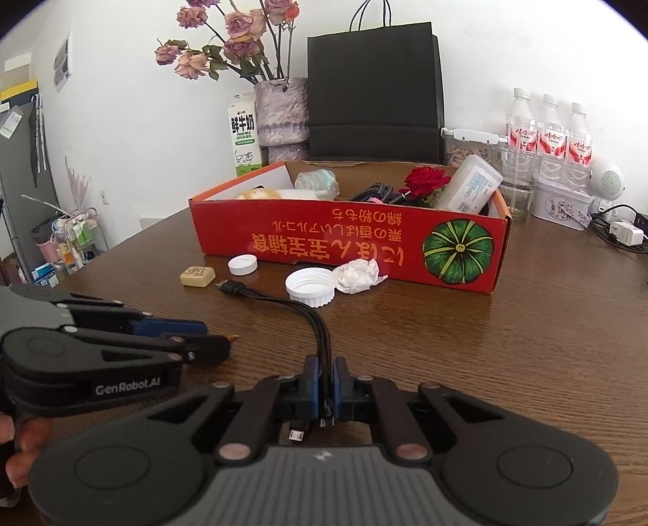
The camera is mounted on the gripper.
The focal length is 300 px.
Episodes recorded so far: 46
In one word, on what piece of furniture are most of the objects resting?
Table
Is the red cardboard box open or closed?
Open at the top
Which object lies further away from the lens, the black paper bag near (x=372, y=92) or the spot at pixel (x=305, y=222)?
The more distant is the black paper bag near (x=372, y=92).
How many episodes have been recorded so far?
A total of 46 episodes have been recorded so far.
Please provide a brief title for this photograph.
Robot Gripper at a Cluttered Table
